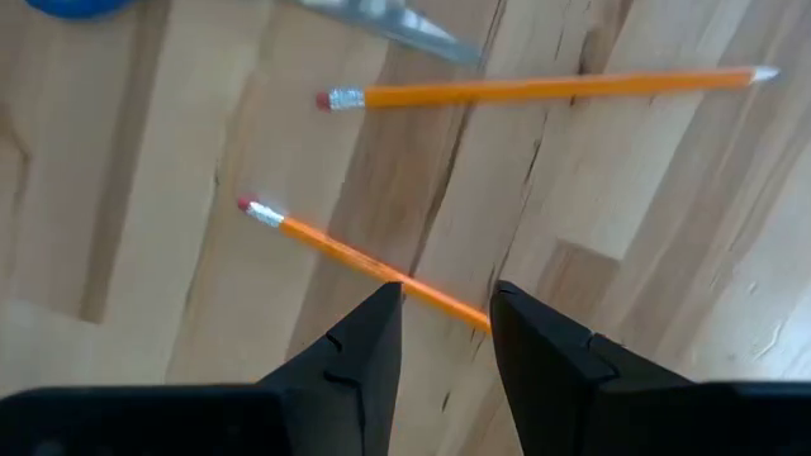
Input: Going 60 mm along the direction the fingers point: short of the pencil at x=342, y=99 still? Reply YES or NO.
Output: YES
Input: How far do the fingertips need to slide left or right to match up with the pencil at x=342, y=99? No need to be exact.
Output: 4 cm to the left
